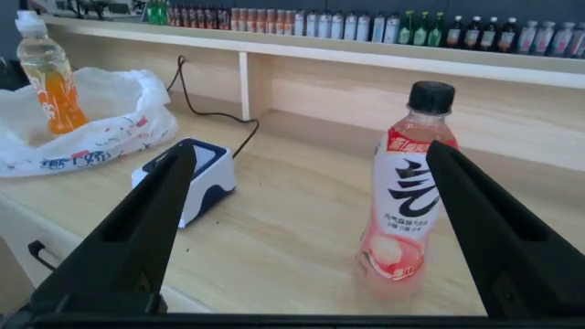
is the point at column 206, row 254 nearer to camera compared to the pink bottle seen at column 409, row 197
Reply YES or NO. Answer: NO
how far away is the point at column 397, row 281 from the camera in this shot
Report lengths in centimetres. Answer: 26.2 cm
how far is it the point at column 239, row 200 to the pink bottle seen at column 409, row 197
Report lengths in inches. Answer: 10.4 in
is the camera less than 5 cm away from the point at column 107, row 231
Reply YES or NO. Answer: NO
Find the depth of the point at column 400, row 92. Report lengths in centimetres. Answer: 58.1 cm
